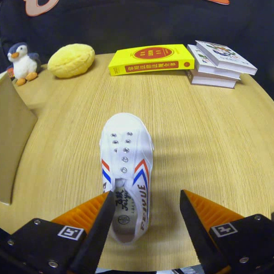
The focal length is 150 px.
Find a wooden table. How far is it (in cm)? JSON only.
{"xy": [213, 137], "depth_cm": 29.2}
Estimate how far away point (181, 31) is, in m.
0.50
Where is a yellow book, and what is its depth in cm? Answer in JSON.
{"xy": [151, 59], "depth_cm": 39.7}
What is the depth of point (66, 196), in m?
0.22
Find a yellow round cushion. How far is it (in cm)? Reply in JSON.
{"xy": [71, 60], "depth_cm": 37.9}
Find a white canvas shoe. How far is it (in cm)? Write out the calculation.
Pixel: (126, 164)
Edge pixels: (102, 179), (151, 177)
Apparent size = sqrt((151 - 102)**2 + (179 - 177)**2) = 49 px
Real size ~ 6.4 cm
Depth = focal length * real size / apparent size = 150 * 6.4 / 49 = 19.6 cm
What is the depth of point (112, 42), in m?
0.57
